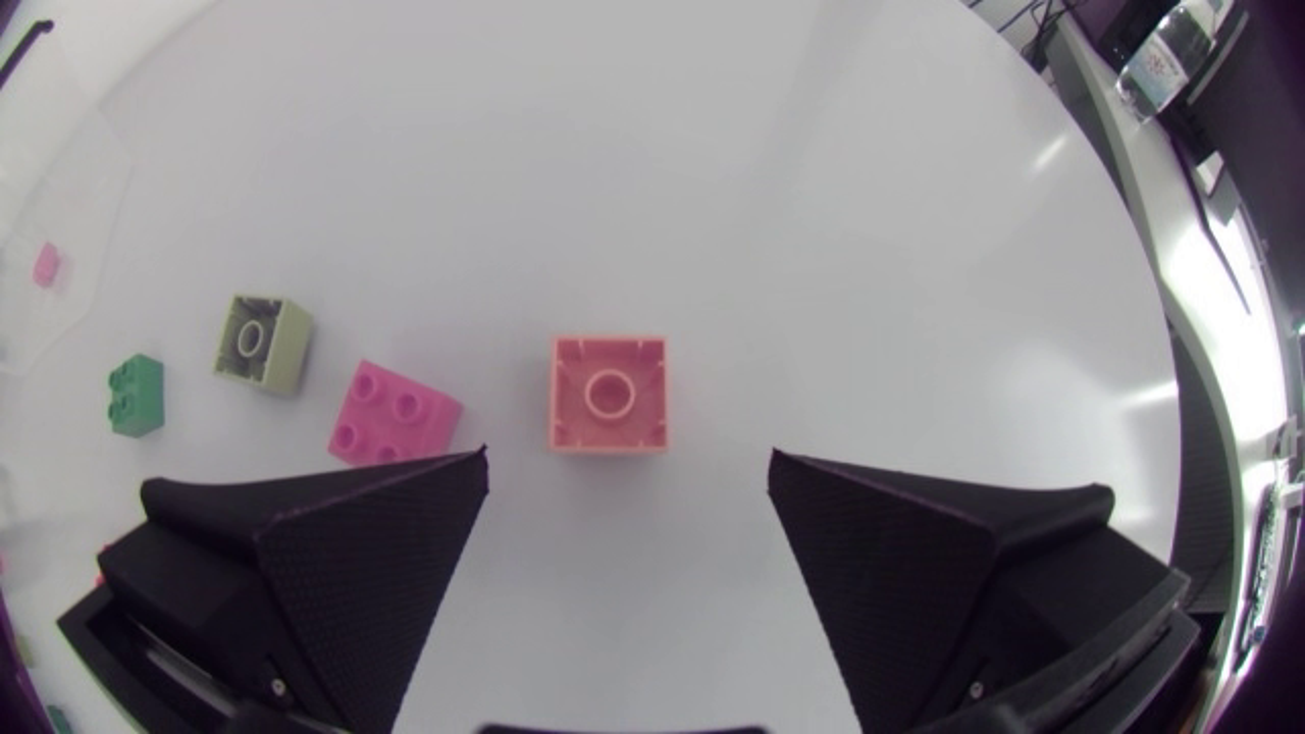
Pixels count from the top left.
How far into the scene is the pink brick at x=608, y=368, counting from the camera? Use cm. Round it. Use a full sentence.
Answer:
The pink brick at x=608, y=368 lies at roughly 13 cm from the camera.
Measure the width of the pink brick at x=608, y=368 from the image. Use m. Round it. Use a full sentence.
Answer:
The breadth of the pink brick at x=608, y=368 is about 0.03 m.
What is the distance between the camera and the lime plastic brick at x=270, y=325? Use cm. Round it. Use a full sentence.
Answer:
From the lens, the lime plastic brick at x=270, y=325 is about 13 cm away.
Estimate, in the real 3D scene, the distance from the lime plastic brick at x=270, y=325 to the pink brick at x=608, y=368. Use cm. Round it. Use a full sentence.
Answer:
Between the lime plastic brick at x=270, y=325 and the pink brick at x=608, y=368, the distance is 12 cm.
